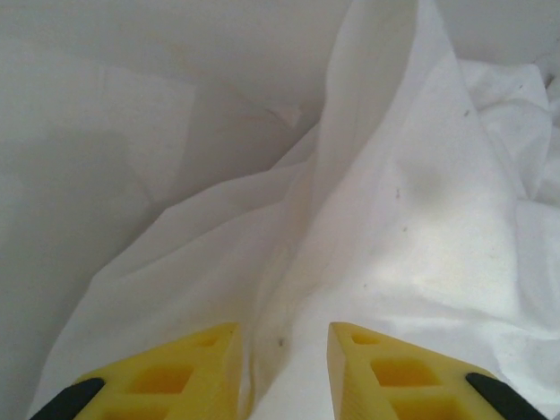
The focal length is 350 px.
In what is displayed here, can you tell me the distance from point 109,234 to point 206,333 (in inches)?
2.01

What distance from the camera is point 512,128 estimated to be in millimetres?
172

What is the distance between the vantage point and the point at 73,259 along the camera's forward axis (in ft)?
0.352

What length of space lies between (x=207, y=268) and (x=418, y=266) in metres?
0.087

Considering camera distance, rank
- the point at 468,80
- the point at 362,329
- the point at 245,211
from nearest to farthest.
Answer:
the point at 362,329 < the point at 245,211 < the point at 468,80

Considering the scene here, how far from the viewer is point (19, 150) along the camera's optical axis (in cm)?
9.8

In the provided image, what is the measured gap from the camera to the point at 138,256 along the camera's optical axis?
0.373ft

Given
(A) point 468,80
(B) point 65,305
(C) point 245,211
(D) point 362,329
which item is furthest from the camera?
(A) point 468,80

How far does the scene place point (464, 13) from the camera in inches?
7.20

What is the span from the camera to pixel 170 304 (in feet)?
0.377

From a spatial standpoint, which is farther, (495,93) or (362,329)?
(495,93)

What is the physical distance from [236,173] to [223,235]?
2.4 centimetres

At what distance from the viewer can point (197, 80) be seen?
11.9 centimetres

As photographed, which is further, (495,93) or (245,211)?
(495,93)

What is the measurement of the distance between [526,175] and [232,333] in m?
0.173

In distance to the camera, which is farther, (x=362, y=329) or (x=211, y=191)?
(x=211, y=191)

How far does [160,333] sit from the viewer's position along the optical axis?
114 mm

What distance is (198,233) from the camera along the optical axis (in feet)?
0.400

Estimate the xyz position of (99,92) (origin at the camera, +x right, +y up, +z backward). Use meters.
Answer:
(-0.055, 0.036, -0.106)

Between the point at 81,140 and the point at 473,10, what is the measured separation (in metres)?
0.201

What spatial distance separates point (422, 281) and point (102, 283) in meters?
0.123

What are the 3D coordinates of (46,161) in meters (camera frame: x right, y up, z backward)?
(-0.068, 0.014, -0.101)

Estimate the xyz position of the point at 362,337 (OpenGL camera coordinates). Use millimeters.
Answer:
(19, -30, -82)
